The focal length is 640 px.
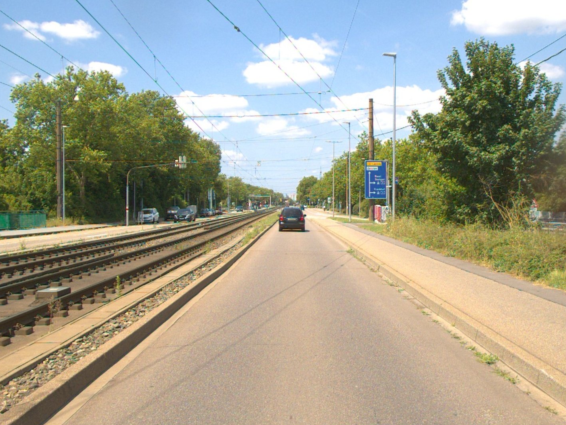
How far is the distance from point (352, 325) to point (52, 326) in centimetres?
379

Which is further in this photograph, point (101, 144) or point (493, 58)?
point (101, 144)

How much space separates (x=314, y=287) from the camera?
42.4ft

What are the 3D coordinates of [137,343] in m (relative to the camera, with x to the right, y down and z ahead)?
(-1.64, 1.40, 7.31)

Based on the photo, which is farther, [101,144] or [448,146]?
[101,144]

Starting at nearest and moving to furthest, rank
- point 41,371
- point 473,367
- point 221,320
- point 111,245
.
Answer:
1. point 41,371
2. point 473,367
3. point 221,320
4. point 111,245

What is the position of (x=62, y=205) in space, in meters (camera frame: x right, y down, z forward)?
(-20.80, -0.65, 61.35)

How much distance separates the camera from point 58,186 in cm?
6285

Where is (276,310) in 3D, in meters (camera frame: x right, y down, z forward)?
(-0.09, 1.43, 9.83)

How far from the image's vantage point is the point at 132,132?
74820mm

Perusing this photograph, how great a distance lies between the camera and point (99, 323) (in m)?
7.66

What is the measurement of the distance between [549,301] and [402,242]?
583 inches

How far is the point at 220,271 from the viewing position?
15.4 meters

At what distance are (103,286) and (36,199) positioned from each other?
5245cm

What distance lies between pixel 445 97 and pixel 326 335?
46.7 feet

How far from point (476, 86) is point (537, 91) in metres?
1.93

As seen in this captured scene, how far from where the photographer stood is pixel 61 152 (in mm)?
61298

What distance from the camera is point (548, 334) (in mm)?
7050

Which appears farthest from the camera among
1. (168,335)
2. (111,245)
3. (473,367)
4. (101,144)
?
(101,144)

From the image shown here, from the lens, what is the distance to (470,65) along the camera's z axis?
19.0 m

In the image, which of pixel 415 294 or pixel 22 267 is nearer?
pixel 415 294

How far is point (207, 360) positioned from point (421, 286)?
20.2ft

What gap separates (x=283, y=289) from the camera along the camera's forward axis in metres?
12.5
